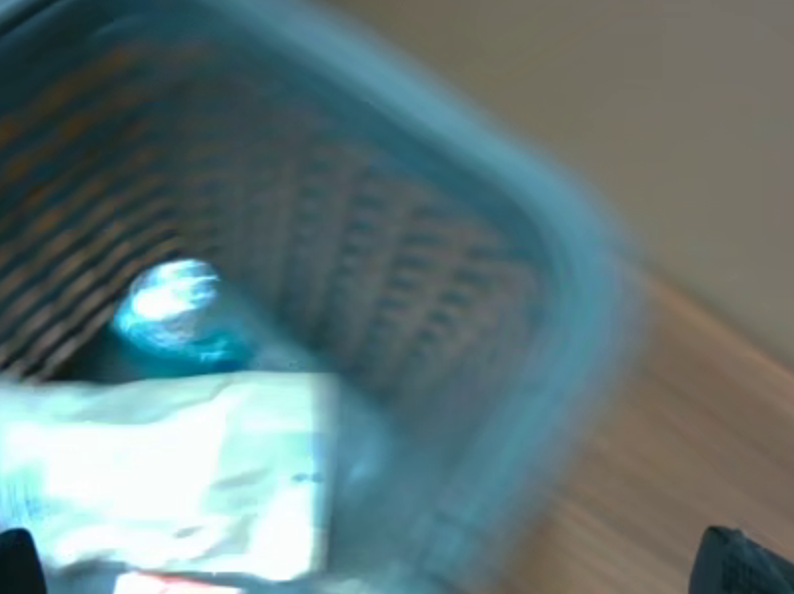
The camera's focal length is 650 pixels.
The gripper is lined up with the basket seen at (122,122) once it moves 13.6 cm to the left and 2.1 cm up.
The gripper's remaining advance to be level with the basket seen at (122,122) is 29.6 cm.
